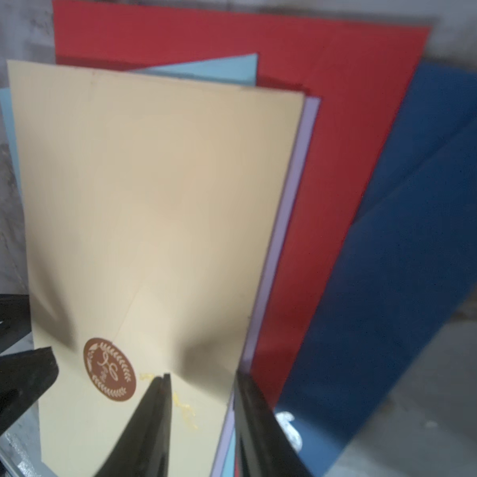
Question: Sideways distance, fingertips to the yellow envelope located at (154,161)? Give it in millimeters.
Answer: left: 16

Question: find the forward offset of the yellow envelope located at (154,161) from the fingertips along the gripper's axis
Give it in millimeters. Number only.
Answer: 22

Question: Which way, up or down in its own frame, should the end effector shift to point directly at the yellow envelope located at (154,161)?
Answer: up

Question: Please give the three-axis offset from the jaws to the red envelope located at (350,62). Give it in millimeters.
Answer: right: 33, then up: 94, then forward: 9

